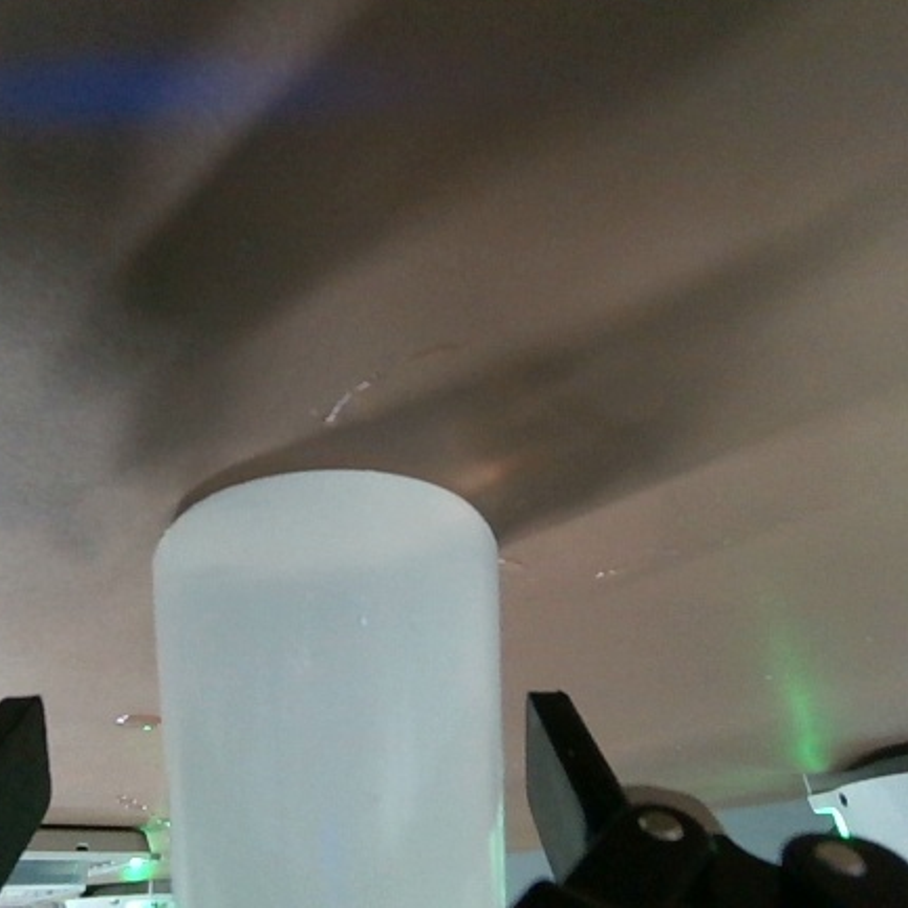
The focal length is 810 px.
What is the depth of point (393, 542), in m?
0.15
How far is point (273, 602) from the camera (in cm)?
14.3
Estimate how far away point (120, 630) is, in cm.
21.8
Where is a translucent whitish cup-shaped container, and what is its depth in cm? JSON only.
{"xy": [330, 613], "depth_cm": 14.1}
